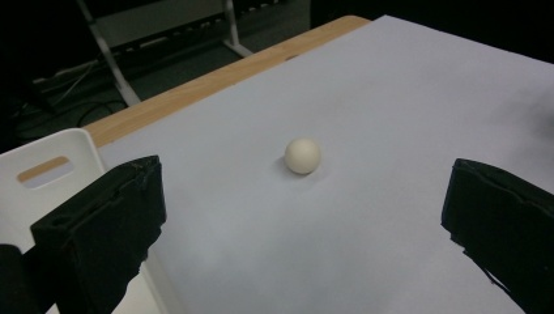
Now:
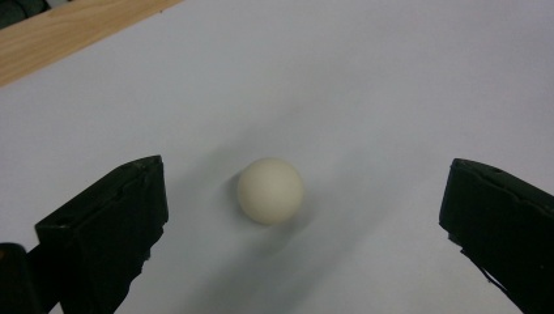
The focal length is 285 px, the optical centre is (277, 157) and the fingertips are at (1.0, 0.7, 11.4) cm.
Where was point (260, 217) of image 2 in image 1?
[294, 167]
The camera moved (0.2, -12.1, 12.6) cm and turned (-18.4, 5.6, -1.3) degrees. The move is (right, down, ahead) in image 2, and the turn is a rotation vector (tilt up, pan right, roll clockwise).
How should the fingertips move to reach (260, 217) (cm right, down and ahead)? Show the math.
Match in image 1: (294, 167)
Lens distortion: small
Without the rotation = (294, 167) rotated by (18.4, -5.6, 1.3) degrees = (267, 73)
Disparity in y = 73 − 217 = -144 px
Pixels from centre = 73 − 157 = -84 px
Depth = (focal length × move down − pixels from centre × move ahead) / disparity = (285 × (-12.1) − (-84) × 12.6) / (-144) = (-3448.5 − (-1058.4)) / (-144) = -2390.1 / (-144) = 16.6 cm
Right of the camera = (x − centre x) × depth / focal length = (260 − 277) × 16.6 / 285 = -1.0 cm
Down from the camera = (y − centre y) × depth / focal length = (217 − 157) × 16.6 / 285 = 3.5 cm
Offset = (right, down, depth) − fingertips = (-1.0, 3.5, 16.6) − (1.0, 0.7, 11.4) = (-2.0, 2.8, 5.2) cm
Between the fingers? no
